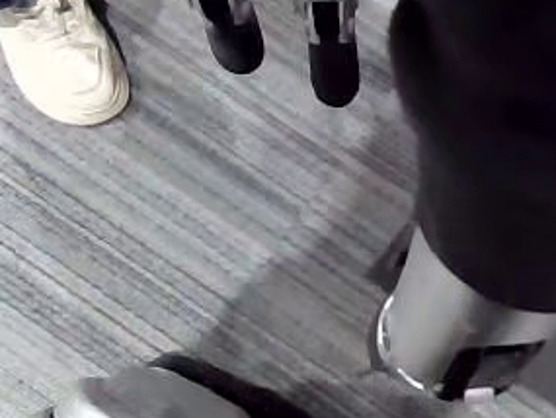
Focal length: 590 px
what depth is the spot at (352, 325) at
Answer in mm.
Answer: Depth: 609 millimeters.
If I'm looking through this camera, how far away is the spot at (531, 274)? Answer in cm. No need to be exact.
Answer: The camera is 10 centimeters from the spot at (531, 274).
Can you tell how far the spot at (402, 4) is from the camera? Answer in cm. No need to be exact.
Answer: The camera is 8 centimeters from the spot at (402, 4).
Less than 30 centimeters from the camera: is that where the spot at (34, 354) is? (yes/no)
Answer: no
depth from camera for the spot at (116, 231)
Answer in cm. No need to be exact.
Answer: It's 63 centimeters away.
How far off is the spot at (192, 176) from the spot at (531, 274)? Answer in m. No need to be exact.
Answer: roughly 0.56 meters
